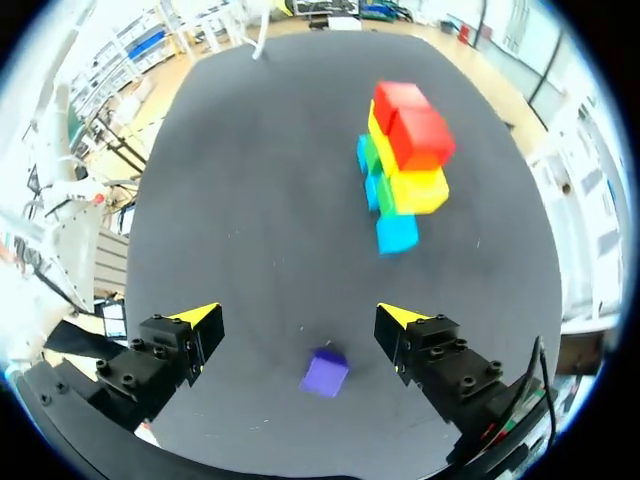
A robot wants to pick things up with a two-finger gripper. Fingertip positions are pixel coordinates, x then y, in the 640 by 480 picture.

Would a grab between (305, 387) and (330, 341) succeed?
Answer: Yes

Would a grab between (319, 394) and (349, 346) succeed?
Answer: Yes

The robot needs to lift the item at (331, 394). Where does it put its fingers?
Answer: [[298, 358], [352, 376]]

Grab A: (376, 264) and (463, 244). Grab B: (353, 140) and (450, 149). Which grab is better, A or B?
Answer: B

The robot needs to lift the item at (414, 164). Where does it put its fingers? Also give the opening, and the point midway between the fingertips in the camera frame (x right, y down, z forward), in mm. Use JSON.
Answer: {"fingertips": [[359, 113], [455, 191]], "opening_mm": 90, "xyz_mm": [69, -59, 125]}

